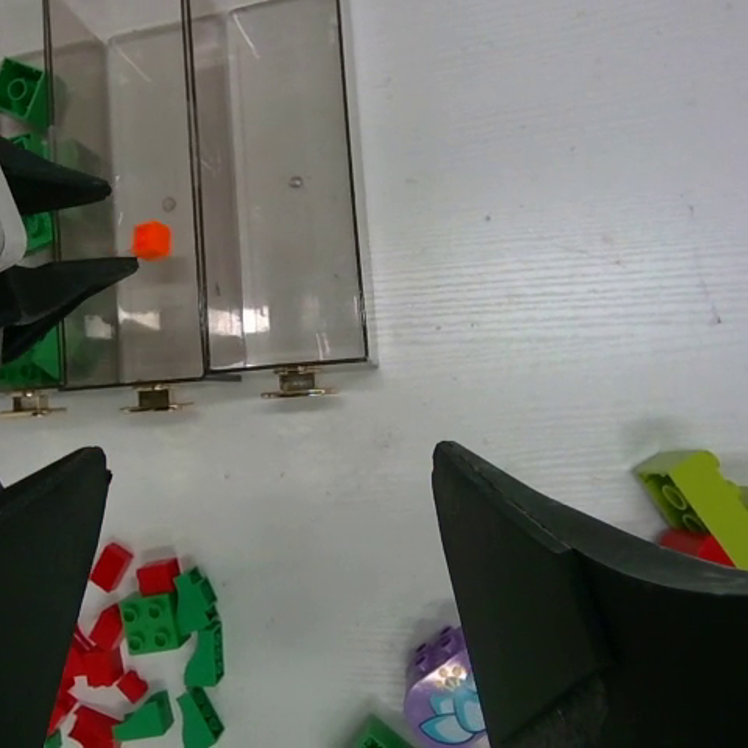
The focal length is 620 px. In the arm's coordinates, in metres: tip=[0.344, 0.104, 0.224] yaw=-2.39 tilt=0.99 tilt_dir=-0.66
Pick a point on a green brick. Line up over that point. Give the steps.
Green brick: pixel (150, 720)
Going straight down, the gripper lands at: (368, 446)
Gap right in the image ≈ -0.128 m
Gap up in the image ≈ -0.156 m
Image right, in the arm's axes = (cos(yaw), sin(yaw)) = (cos(-2.39), sin(-2.39)) = (-0.731, -0.683)
Image up, in the arm's axes = (-sin(yaw), cos(yaw)) = (0.683, -0.731)
Move = gap right × image right + gap up × image up = -0.128 × (-0.731, -0.683) + (-0.156) × (0.683, -0.731) = (-0.013, 0.201) m
New position = tip + move = (0.344, 0.104) + (-0.013, 0.201) = (0.331, 0.305) m
Length of the move = √((-0.013)² + 0.201²) = 0.201 m
Lined up before moving (within 0.02 m)? 0.201 ≥ 0.02, so no
